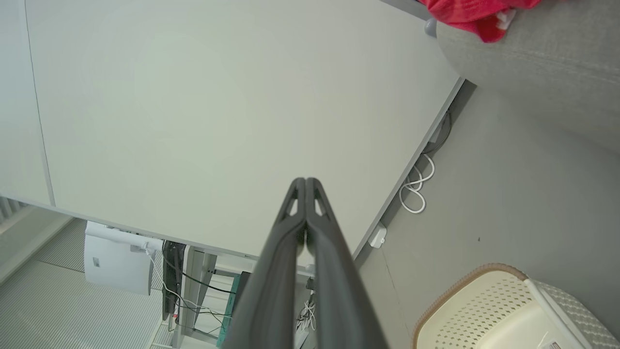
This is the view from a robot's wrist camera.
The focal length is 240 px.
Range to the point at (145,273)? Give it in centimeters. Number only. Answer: 127.2
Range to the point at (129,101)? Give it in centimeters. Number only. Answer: 66.0
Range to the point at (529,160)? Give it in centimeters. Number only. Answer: 49.3
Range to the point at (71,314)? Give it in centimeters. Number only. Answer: 208.0
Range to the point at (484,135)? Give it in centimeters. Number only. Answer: 62.4
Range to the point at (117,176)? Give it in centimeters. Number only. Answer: 78.5
